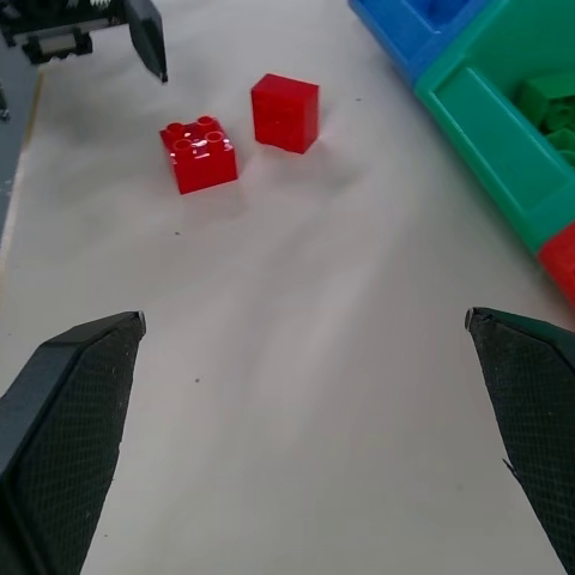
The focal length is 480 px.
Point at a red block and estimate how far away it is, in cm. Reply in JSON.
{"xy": [285, 104], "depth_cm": 24.3}
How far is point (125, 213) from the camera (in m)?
0.247
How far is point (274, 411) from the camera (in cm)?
17.5
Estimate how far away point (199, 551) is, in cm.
14.5
